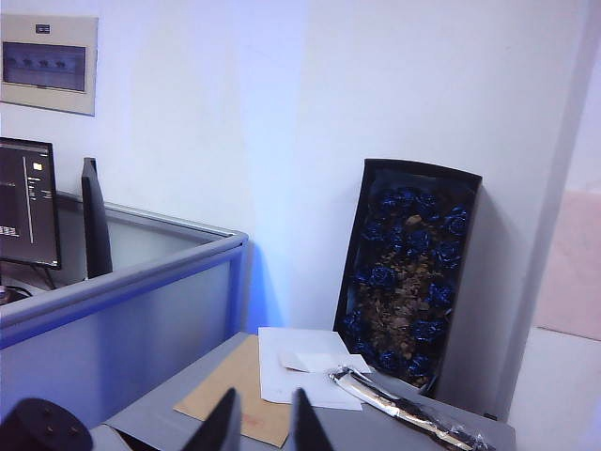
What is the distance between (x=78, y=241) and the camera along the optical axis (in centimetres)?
125.5

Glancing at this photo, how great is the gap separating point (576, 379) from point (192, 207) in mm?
891

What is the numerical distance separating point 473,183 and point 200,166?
0.67 m

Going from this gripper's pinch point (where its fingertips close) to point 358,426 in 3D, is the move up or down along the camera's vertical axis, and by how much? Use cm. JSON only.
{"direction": "down", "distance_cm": 21.9}

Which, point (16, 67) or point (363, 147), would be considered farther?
point (16, 67)

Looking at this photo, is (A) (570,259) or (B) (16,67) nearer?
(A) (570,259)

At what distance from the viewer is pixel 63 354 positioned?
1.997 ft

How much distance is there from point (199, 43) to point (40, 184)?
563mm

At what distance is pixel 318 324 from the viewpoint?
3.332 feet

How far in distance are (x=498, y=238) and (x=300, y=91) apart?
1.716 feet

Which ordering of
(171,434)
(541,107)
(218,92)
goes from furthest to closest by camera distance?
(218,92)
(541,107)
(171,434)

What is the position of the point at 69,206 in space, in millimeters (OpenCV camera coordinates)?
(-688, -52, 1253)

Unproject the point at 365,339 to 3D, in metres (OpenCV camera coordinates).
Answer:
(0.115, 0.223, 0.824)

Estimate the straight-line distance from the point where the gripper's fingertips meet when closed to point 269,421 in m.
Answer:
0.48

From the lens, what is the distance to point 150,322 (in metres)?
0.77

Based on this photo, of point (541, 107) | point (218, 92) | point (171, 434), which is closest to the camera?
point (171, 434)

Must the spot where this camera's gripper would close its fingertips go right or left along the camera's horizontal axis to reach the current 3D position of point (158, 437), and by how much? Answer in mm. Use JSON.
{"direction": "left", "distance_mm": 157}

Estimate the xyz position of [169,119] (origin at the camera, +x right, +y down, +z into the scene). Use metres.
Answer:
(-0.359, -0.274, 1.127)

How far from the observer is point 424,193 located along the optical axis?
0.83m

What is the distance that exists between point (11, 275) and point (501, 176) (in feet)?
4.49

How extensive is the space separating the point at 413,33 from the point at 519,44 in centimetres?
19.8

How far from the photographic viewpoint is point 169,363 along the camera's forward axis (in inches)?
33.26

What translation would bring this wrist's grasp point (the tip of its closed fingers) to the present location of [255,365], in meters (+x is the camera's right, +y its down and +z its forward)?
(-0.066, 0.176, 0.548)

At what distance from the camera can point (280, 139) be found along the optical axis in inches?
39.32

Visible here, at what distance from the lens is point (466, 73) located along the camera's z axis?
2.711 ft

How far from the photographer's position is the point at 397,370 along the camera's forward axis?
77.3cm

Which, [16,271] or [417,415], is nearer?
[417,415]
